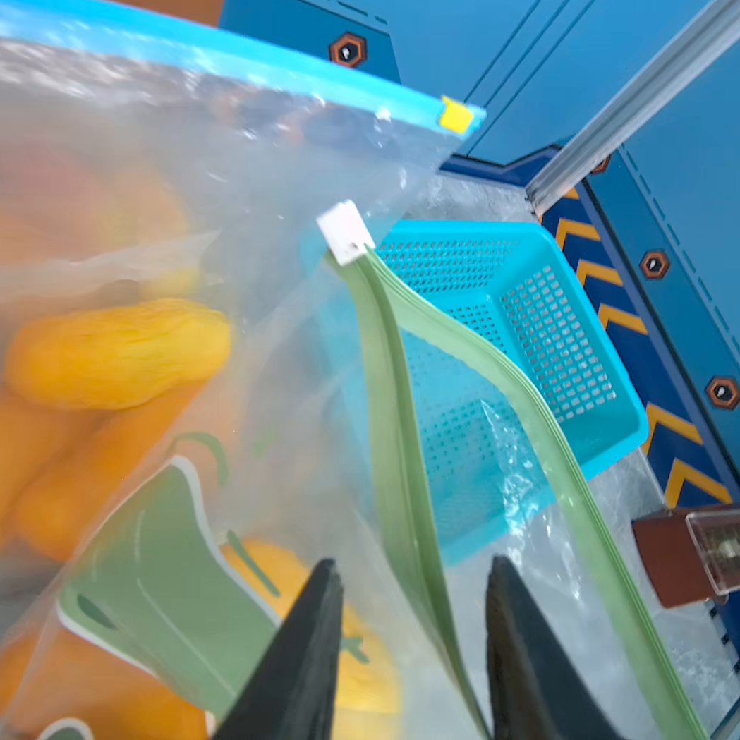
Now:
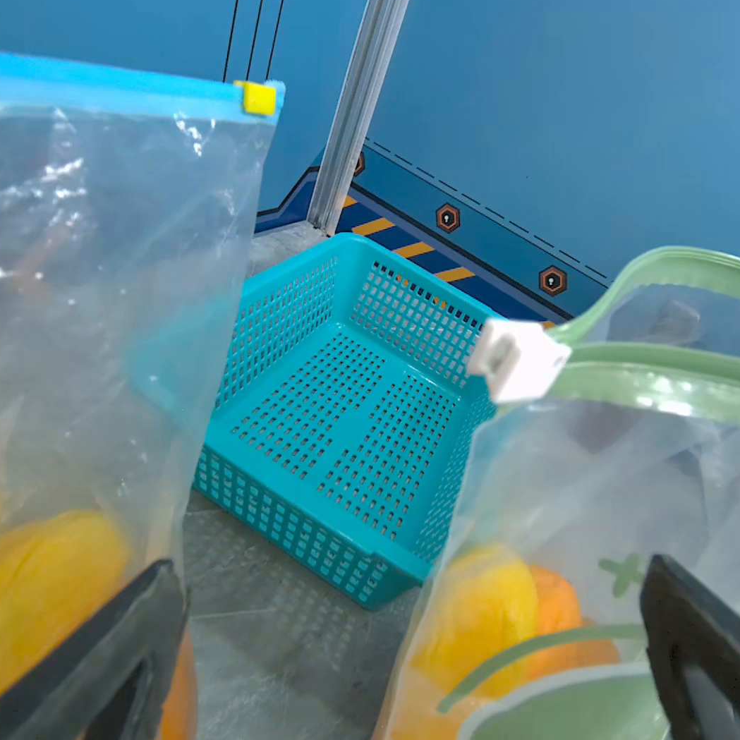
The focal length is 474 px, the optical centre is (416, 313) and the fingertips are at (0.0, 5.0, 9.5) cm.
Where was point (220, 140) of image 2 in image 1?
[408, 137]
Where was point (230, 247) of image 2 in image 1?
[392, 204]
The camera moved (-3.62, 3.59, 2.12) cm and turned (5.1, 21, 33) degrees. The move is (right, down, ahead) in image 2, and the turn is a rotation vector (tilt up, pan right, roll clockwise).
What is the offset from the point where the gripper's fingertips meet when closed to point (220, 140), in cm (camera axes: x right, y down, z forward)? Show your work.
In image 1: (408, 137)
Lens distortion: small
Without the rotation = (408, 137) rotated by (-5.1, -21, -33) degrees = (143, 252)
Disparity in y = 252 - 140 = 112 px
Pixels from centre = 252 - 313 = -61 px
Depth = (focal length * move down - pixels from centre * move ahead) / disparity = (474 * 3.59 - (-61) * 2.12) / 112 = (1701.66 - (-129.32)) / 112 = 1830.98 / 112 = 16.3 cm
Right of the camera: about -6.7 cm
Down from the camera: about -5.6 cm
From the fingertips = (right, down, depth) - fingertips = (-6.7, -5.6, 16.3) - (0.0, 5.0, 9.5) = (-6.7, -10.6, 6.8) cm
Between the fingers? no
